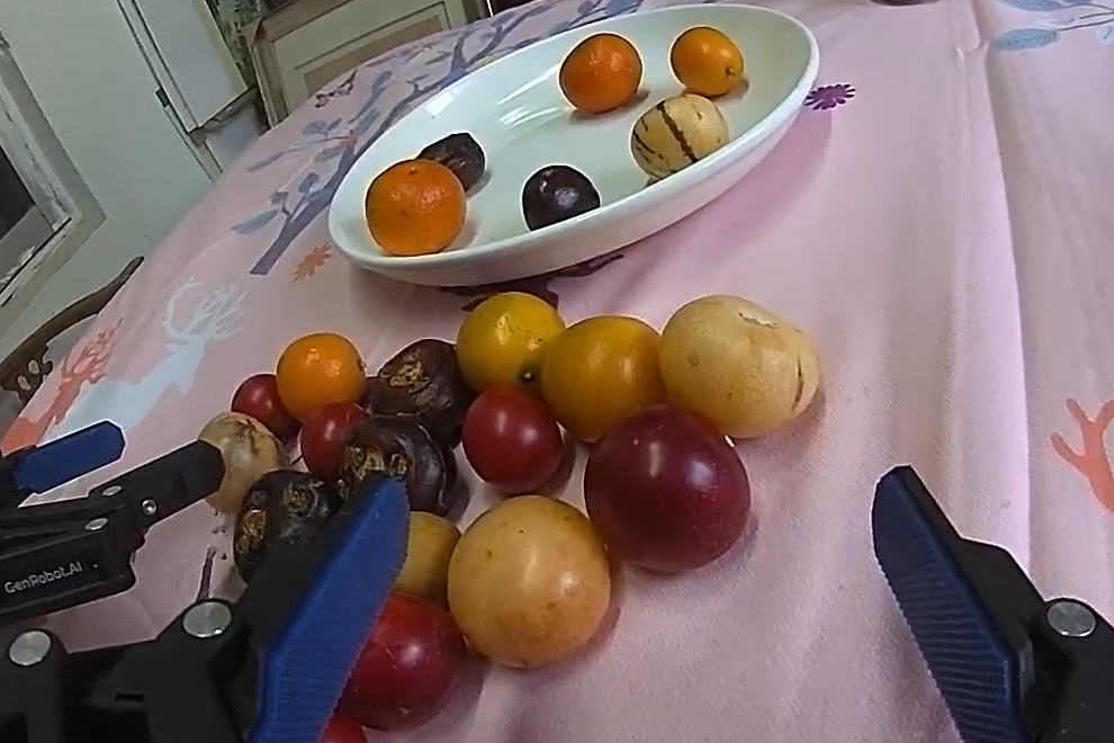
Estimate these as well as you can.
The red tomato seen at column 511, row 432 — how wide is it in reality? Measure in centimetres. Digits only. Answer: 3.2
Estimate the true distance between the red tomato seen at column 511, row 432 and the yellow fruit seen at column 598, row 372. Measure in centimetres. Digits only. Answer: 3.0
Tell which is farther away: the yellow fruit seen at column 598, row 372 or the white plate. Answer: white plate
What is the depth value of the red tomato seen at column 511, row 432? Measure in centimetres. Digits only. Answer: 19.1
